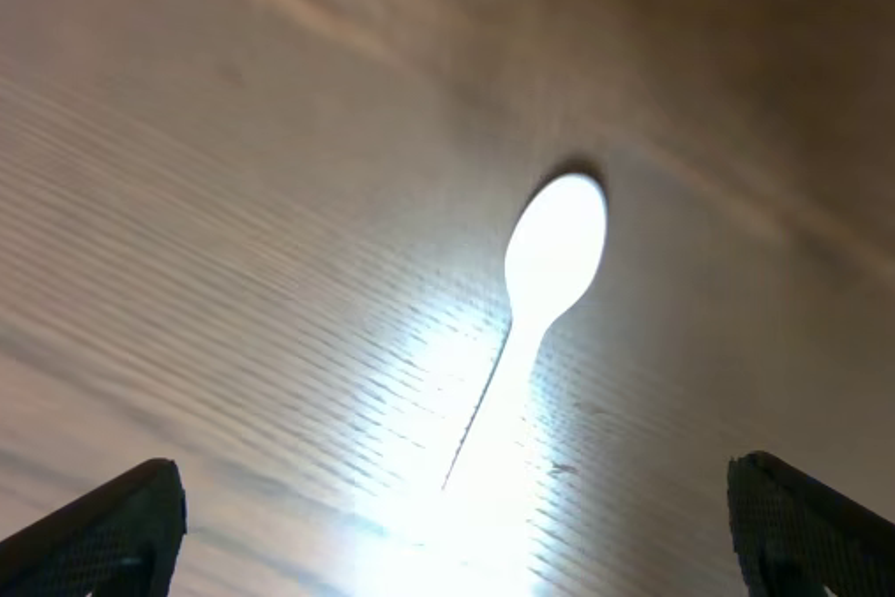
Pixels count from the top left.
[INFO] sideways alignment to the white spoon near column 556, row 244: right by 0.03 m
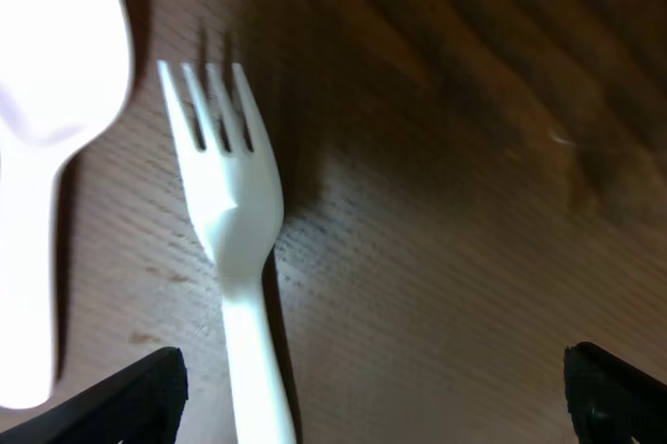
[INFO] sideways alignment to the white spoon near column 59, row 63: left by 0.08 m
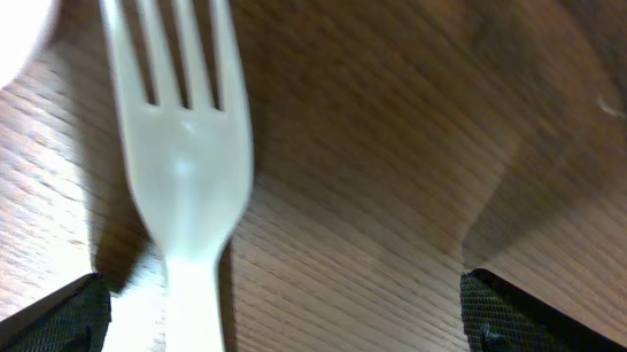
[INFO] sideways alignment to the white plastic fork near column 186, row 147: left by 0.02 m
